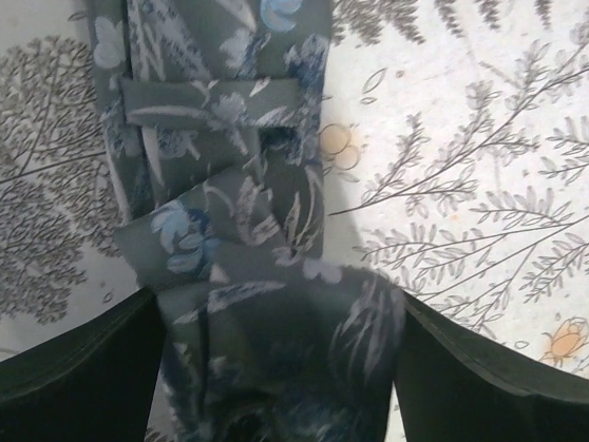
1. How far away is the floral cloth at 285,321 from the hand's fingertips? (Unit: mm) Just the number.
33
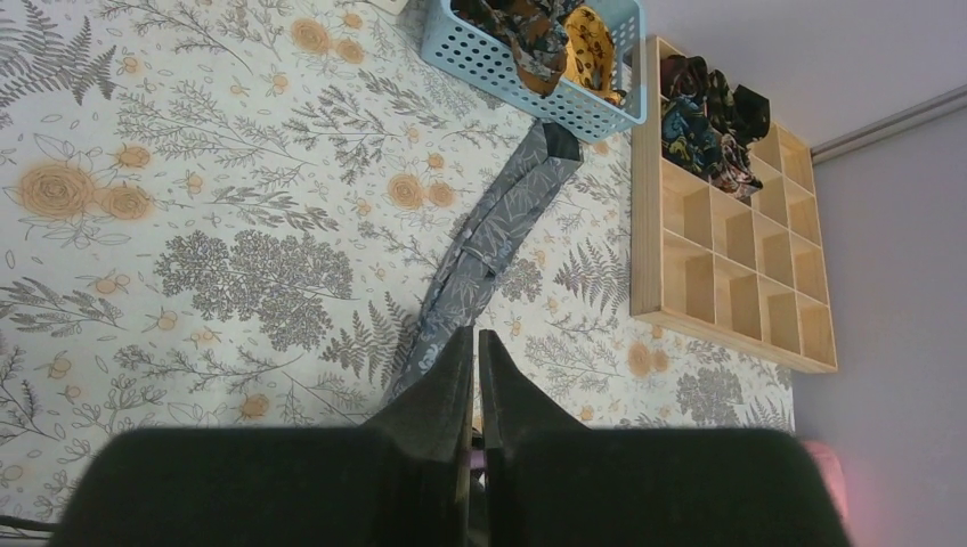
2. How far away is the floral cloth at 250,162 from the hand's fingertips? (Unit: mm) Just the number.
371
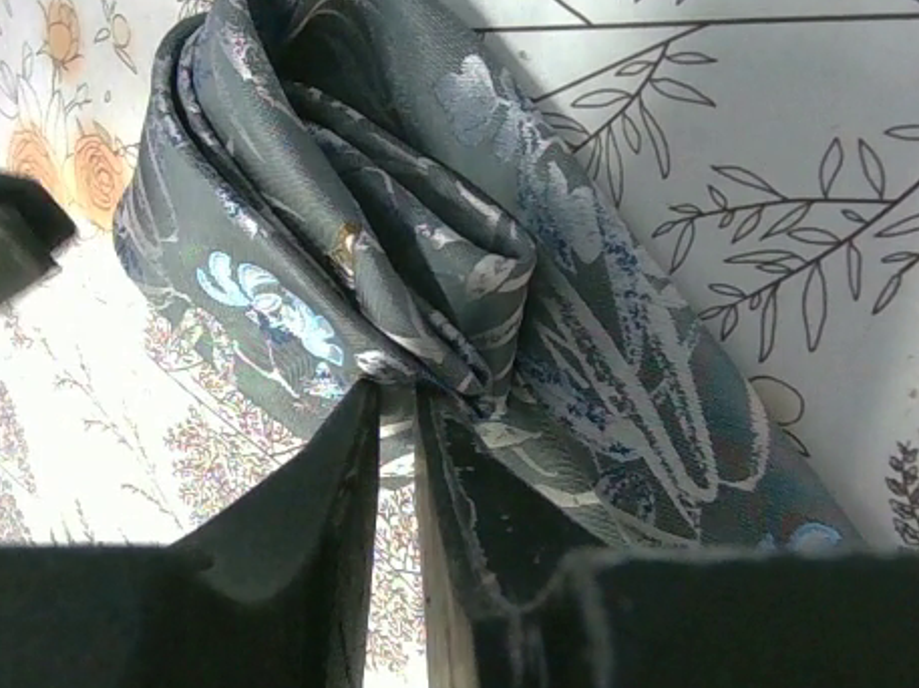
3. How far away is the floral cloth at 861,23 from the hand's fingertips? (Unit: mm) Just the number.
88
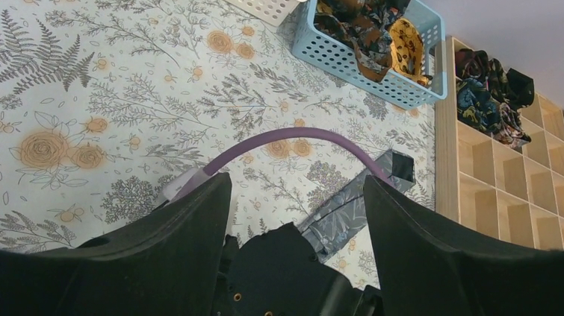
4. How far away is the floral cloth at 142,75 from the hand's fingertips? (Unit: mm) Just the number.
355
